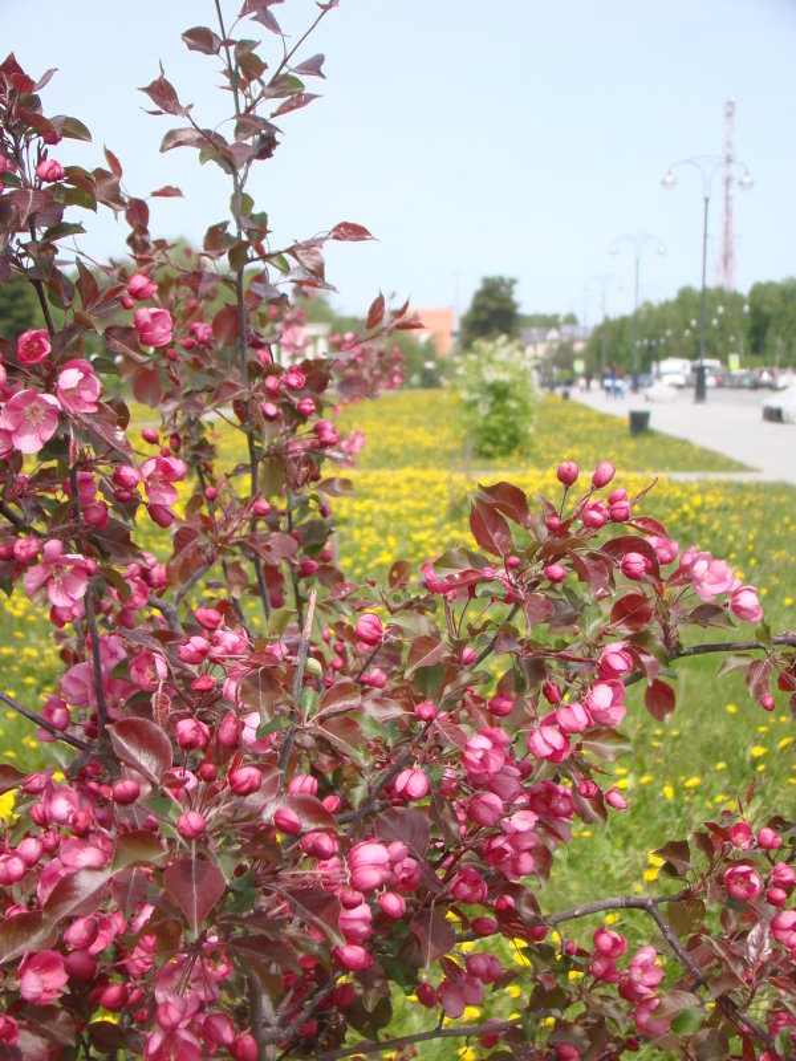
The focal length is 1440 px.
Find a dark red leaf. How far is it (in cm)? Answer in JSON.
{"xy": [194, 887], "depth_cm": 85.5}
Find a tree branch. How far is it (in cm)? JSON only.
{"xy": [297, 682], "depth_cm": 100.3}
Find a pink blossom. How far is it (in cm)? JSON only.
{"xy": [59, 576], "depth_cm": 107.0}
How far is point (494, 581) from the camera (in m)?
1.04
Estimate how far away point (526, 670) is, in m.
1.03
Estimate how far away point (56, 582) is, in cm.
106.9
